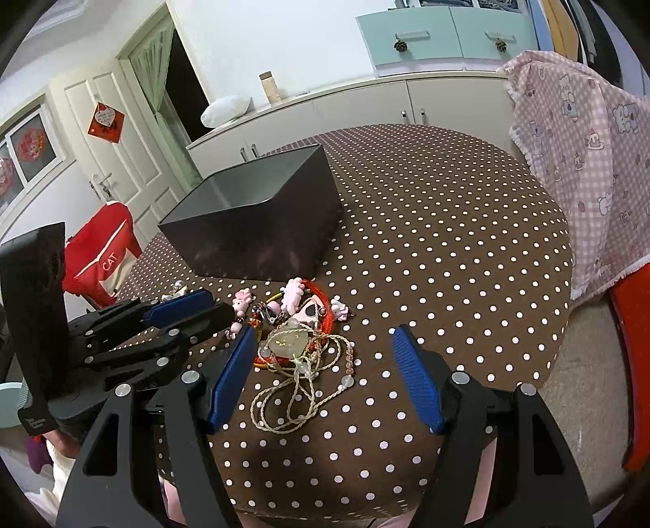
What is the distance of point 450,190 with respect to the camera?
0.202 m

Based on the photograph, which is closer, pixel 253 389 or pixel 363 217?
pixel 253 389

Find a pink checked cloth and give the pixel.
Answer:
[581, 154]

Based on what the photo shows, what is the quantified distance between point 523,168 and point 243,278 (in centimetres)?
30.5

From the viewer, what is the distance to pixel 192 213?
7.90 inches

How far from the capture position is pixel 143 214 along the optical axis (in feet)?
5.137

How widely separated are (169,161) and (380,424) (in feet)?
8.198

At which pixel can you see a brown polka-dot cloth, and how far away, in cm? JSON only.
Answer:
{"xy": [427, 211], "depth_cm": 19.1}

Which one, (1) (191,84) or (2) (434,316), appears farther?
(1) (191,84)

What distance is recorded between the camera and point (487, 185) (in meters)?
0.190

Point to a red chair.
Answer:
(102, 256)

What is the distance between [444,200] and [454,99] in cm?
80.7

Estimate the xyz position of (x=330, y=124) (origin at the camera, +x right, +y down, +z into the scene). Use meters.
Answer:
(0.025, -0.559, 0.890)

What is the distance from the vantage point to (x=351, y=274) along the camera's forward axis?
16.9 cm

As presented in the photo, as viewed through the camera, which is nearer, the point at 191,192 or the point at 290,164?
the point at 290,164

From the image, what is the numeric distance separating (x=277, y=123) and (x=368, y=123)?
1.260ft

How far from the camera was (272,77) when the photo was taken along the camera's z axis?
115.1cm

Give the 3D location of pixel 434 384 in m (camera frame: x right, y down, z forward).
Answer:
(0.036, 0.039, 0.070)

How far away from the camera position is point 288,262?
16.7 centimetres

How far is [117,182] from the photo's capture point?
130.0 centimetres
